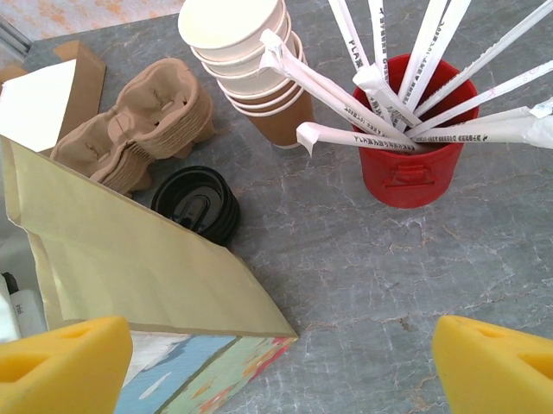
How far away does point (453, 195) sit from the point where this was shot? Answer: It's roughly 13.4 in from the lens.
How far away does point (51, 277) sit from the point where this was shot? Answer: It's roughly 4.7 in from the lens.
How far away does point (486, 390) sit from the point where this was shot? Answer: It's roughly 2.8 in from the lens.
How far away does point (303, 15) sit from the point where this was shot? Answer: It's roughly 19.5 in from the lens.
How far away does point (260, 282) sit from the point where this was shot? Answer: It's roughly 14.5 in from the lens.
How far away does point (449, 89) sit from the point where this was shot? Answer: It's roughly 10.4 in from the lens.
